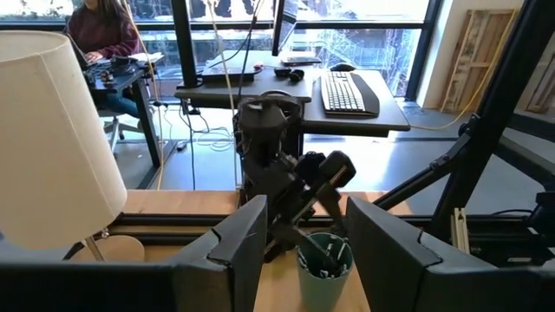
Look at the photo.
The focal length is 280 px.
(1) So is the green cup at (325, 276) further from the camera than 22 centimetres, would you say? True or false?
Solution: true
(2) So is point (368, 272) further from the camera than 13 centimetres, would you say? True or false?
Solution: false
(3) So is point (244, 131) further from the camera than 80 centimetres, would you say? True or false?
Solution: false
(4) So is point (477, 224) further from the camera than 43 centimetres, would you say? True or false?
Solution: true
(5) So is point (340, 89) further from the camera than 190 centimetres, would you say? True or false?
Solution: false
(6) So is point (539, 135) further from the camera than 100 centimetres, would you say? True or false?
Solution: false
